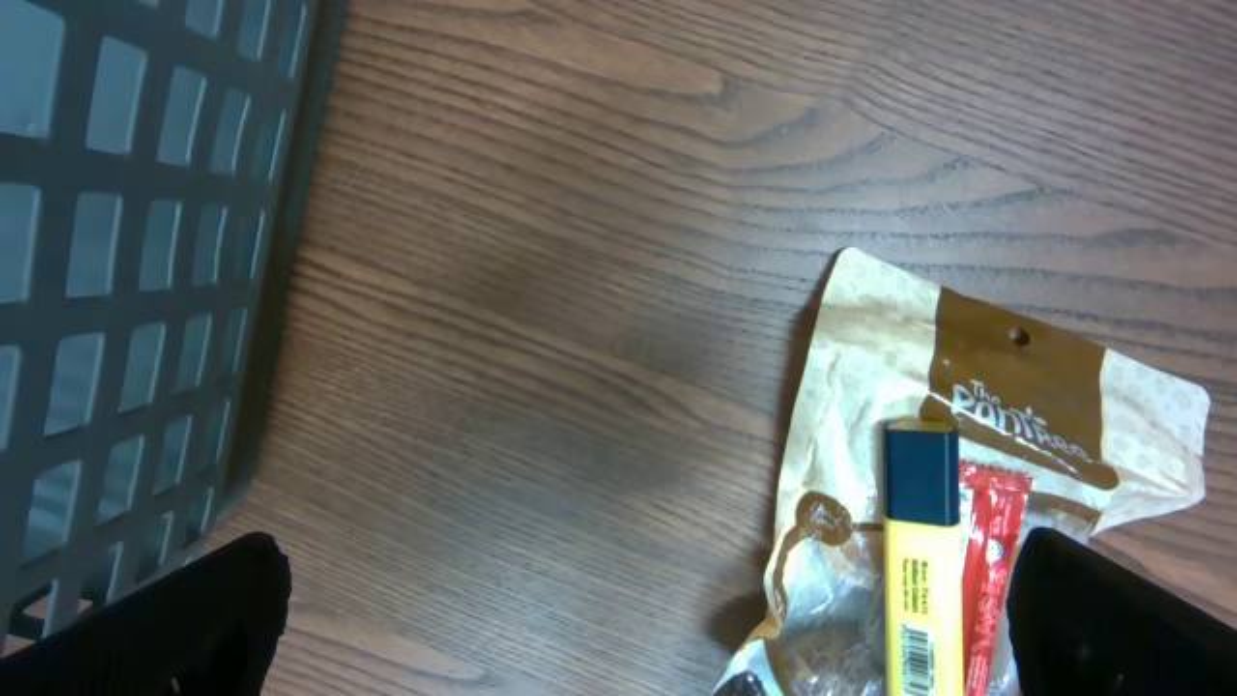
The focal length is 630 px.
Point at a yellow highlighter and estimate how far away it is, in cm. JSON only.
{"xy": [920, 441], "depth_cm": 21.9}
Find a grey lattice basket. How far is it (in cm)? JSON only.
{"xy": [157, 136], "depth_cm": 16.1}
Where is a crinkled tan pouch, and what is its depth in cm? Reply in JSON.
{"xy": [1067, 414], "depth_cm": 23.3}
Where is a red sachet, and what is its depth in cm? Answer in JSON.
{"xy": [994, 490], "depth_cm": 22.5}
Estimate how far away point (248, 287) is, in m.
0.228
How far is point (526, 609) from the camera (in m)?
0.288
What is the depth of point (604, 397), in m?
0.271
